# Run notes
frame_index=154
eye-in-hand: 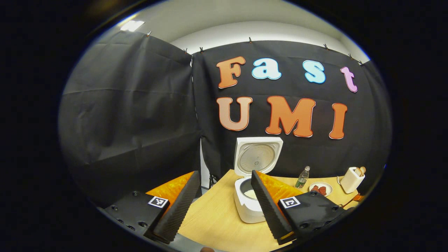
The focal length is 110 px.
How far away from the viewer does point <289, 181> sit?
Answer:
64.6 cm.
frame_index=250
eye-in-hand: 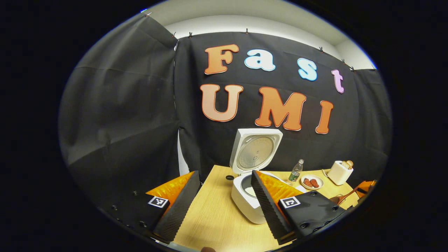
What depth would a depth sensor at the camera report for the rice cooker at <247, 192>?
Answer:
35.8 cm.
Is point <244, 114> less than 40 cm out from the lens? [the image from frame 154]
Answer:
No.
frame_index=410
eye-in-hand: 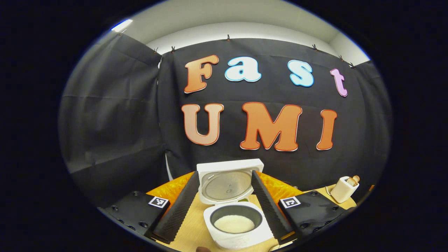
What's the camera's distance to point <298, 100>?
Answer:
54.6 cm.
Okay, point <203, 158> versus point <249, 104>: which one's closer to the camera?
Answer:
Point <249, 104>.
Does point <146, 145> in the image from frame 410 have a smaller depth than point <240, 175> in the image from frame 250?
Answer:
No.
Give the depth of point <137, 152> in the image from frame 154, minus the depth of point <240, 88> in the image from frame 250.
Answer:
-20.4 cm.
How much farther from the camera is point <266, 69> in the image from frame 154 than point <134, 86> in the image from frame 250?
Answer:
26.7 cm.
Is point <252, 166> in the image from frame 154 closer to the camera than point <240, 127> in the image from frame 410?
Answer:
Yes.
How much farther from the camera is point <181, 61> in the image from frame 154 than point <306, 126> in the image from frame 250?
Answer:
23.0 cm.
